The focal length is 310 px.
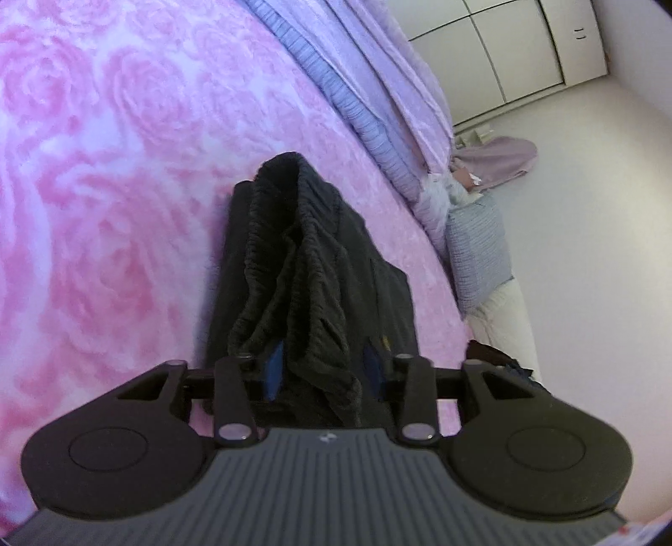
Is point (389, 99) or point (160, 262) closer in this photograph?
point (160, 262)

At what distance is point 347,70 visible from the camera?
1.920 feet

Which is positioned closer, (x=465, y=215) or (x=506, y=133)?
(x=465, y=215)

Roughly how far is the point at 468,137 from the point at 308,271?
97.72 inches

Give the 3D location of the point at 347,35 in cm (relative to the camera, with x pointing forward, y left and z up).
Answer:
(53.0, -4.3, 50.7)

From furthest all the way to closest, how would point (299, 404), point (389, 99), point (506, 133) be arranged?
point (506, 133) → point (389, 99) → point (299, 404)

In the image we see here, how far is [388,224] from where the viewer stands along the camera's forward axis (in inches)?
27.45

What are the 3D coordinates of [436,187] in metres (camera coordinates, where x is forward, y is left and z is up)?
(0.917, -0.338, 0.270)

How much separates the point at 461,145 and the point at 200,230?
7.785 feet

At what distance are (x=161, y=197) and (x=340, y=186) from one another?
372 mm

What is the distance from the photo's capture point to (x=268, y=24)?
0.490 m

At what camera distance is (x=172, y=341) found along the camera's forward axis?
0.161 m

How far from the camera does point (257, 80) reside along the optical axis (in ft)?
1.288

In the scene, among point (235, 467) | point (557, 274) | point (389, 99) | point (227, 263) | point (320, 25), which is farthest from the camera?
point (557, 274)

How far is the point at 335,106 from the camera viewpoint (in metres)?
0.657

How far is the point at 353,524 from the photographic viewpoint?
0.039 meters

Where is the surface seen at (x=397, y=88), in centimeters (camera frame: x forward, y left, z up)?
(62.5, -16.2, 42.8)

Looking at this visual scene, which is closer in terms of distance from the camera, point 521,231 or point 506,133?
point 521,231

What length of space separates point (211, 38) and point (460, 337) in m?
1.062

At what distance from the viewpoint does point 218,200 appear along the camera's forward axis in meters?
0.239

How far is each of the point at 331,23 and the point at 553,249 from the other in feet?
5.132

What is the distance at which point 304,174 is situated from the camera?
202 mm

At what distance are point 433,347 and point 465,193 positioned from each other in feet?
3.163
